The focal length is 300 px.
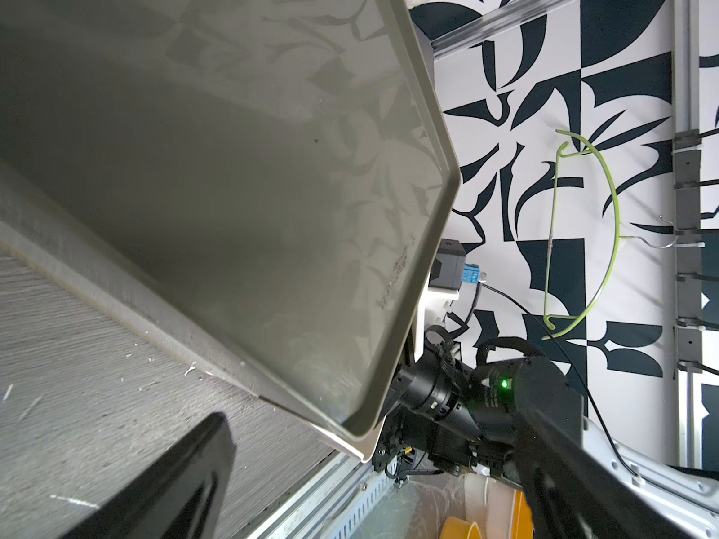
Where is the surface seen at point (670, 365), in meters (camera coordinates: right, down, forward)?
(0.605, 0.175, 0.572)

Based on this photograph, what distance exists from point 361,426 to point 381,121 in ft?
0.494

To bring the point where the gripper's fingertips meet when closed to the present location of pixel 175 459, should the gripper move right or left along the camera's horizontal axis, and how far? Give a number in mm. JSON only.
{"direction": "left", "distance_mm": 47}

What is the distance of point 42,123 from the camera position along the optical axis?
68 mm

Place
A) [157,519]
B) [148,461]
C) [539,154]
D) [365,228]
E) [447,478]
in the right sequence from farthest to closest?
[447,478]
[539,154]
[148,461]
[365,228]
[157,519]

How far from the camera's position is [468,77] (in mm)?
740

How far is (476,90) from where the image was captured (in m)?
0.731

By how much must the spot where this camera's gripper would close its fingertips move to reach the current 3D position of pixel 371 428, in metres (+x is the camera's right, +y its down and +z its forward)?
(0.003, 0.026, 0.054)

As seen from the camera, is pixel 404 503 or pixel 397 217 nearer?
pixel 397 217

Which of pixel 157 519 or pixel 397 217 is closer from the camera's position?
pixel 157 519

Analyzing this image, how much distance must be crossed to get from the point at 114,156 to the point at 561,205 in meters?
0.773

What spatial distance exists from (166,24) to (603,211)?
765mm

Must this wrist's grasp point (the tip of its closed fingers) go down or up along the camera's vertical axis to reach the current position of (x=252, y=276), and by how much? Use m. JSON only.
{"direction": "up", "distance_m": 0.045}

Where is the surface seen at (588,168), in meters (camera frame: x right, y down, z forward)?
(0.482, -0.199, 0.612)

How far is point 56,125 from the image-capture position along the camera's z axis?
69 mm

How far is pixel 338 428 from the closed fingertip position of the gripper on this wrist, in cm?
4.5

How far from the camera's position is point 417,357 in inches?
10.39

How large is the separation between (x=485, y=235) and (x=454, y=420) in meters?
0.575

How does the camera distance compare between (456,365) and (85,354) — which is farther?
(456,365)

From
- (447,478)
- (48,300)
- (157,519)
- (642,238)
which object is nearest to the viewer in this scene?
(157,519)

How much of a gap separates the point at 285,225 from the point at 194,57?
0.056 m

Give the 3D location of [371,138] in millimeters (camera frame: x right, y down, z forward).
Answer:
(7, -66, 159)

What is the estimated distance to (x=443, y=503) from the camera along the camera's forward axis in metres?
0.736

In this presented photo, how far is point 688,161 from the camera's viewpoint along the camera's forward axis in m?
0.504

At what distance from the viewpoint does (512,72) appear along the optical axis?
679mm

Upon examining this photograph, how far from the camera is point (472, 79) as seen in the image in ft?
2.412

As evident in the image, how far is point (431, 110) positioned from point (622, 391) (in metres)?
0.742
